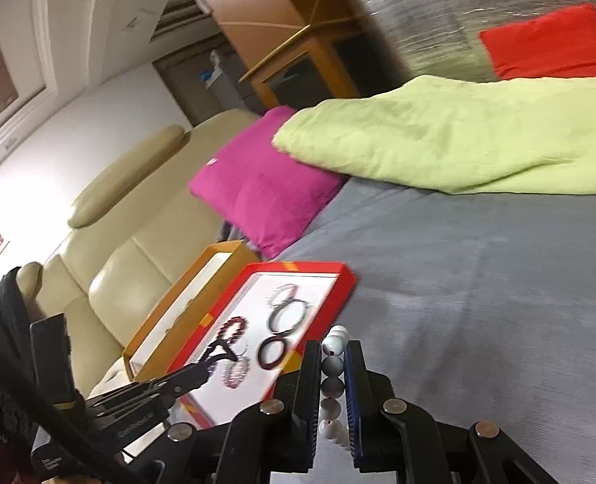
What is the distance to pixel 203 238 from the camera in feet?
2.608

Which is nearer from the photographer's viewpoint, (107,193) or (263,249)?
(263,249)

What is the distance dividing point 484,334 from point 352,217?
0.335 metres

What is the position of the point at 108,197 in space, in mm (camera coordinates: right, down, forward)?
(-612, -155, 820)

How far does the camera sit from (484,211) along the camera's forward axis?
1.150 feet

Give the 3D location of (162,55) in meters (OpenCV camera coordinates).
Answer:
(-2.223, -3.009, 3.762)

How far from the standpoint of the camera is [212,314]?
0.523 meters

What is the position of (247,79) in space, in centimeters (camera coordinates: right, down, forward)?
(-22.6, -68.9, 111.9)

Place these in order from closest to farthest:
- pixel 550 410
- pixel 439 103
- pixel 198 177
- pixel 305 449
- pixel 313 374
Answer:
pixel 305 449 < pixel 313 374 < pixel 550 410 < pixel 439 103 < pixel 198 177

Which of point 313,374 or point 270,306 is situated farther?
point 270,306

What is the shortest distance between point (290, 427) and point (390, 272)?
0.323m

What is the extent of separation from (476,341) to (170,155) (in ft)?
3.342

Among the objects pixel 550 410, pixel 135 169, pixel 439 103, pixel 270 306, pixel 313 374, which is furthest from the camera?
pixel 135 169

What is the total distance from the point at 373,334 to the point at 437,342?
0.249 feet

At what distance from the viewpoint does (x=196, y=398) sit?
15.25 inches

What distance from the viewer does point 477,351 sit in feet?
0.706

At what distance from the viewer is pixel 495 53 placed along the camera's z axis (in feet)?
1.988

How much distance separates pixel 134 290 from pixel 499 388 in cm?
81.6

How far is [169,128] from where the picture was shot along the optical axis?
958 mm

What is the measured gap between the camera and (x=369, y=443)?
63 millimetres

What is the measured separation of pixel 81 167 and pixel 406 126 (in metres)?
4.135

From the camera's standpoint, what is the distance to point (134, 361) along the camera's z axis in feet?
1.887

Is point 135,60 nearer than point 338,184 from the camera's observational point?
No
